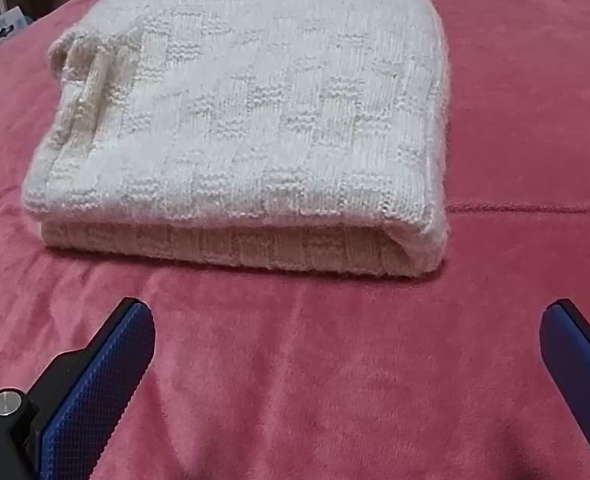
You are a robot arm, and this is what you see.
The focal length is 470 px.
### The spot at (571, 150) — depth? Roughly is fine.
27cm.

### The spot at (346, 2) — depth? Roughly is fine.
28cm.

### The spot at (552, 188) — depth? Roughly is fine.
24cm.

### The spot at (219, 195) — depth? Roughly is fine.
20cm.

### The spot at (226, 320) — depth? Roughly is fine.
20cm.

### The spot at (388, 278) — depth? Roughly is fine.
21cm.

